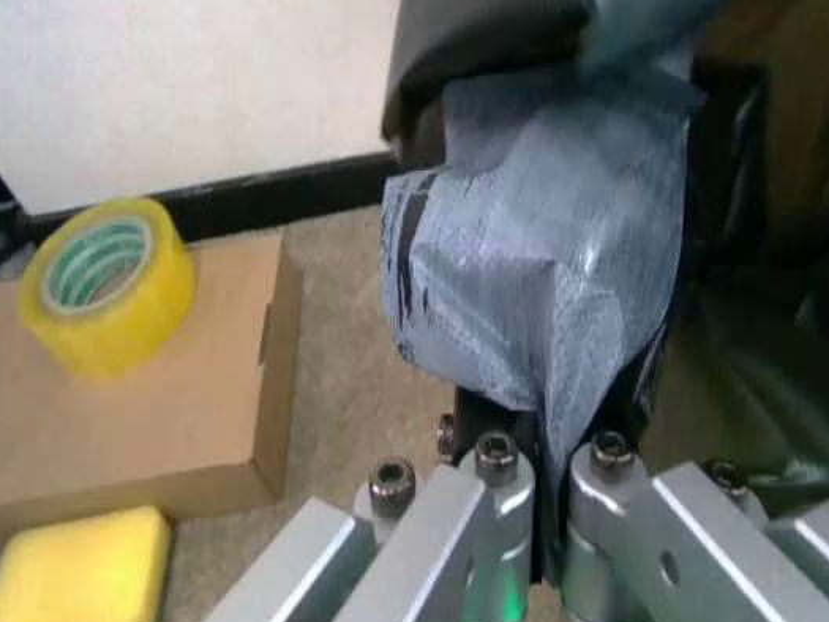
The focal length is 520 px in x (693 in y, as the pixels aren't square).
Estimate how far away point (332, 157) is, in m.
0.553
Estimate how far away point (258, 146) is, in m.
0.529
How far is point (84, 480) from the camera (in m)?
0.382
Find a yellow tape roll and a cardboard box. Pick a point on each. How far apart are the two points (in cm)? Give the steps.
Yellow tape roll: pixel (125, 316), depth ≈ 41.5 cm
Cardboard box: pixel (185, 434), depth ≈ 39.6 cm
Difference in the image plane ≈ 9.1 cm
Depth difference = 41.5 − 39.6 = 1.9 cm
Straight-line distance = √(difference in the image plane² + depth difference²) = √(9.1² + 1.9²) = 9.3 cm
